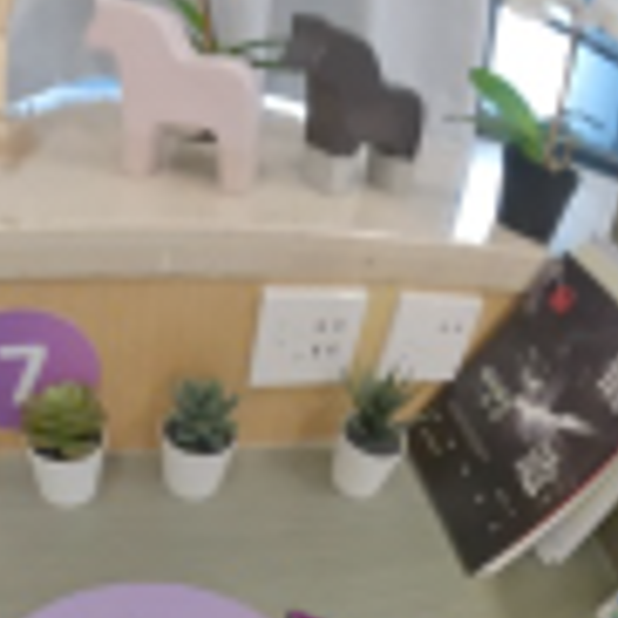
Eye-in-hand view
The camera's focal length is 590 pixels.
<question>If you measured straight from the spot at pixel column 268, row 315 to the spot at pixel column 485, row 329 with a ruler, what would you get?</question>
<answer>8.8 inches</answer>
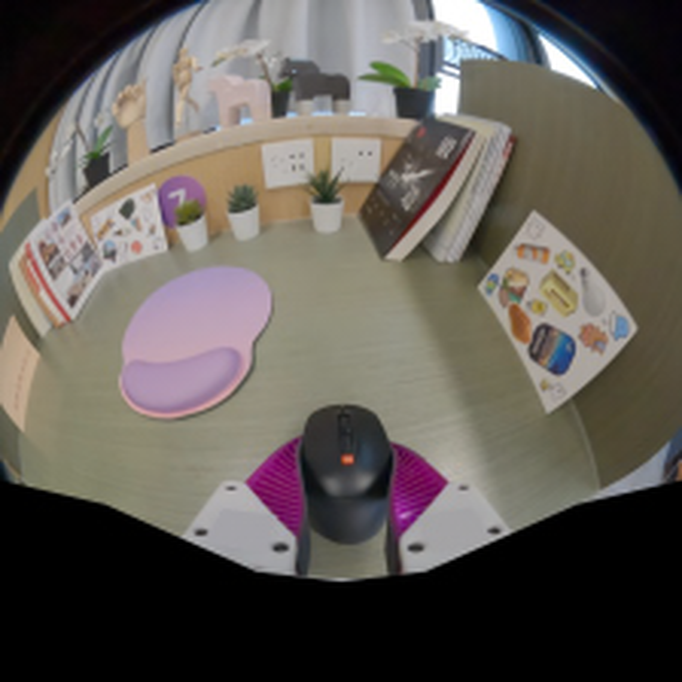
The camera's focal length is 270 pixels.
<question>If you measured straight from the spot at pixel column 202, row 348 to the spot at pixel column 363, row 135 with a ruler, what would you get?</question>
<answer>16.9 inches</answer>
